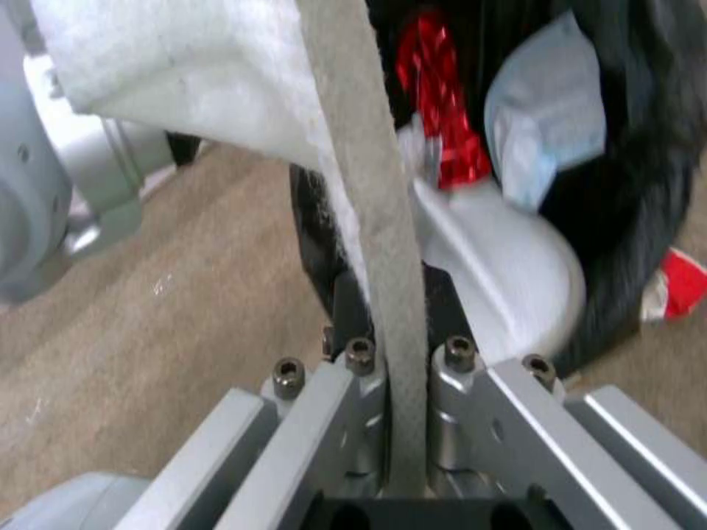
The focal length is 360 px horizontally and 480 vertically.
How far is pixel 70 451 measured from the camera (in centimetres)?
66.9

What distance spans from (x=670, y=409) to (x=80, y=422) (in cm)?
97.5

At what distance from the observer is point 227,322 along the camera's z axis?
27.42 inches

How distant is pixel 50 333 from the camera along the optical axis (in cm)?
79.2

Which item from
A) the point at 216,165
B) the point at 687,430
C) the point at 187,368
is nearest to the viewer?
the point at 687,430

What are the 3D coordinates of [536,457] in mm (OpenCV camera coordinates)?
(34, 27, 68)

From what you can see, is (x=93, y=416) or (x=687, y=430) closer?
(x=687, y=430)

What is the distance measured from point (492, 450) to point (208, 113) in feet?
0.311

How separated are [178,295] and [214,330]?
0.123 metres

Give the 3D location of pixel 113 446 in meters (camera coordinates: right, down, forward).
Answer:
(-0.445, 0.251, 0.654)

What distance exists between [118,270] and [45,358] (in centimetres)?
19.5

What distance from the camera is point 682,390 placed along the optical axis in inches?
18.96

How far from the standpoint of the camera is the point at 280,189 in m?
0.795

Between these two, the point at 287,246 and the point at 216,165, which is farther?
the point at 216,165

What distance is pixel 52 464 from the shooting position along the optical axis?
665 mm

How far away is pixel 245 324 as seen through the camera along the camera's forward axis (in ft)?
2.247

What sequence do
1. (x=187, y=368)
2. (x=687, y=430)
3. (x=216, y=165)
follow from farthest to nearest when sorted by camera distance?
(x=216, y=165) > (x=187, y=368) > (x=687, y=430)

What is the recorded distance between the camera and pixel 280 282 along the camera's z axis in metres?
0.703

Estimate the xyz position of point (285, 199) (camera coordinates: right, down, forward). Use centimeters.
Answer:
(-15.1, -10.5, 77.6)

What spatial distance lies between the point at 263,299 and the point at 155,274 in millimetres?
282

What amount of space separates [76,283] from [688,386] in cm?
115.4

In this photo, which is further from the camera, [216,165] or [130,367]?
[216,165]

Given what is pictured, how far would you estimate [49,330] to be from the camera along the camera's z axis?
0.797 m
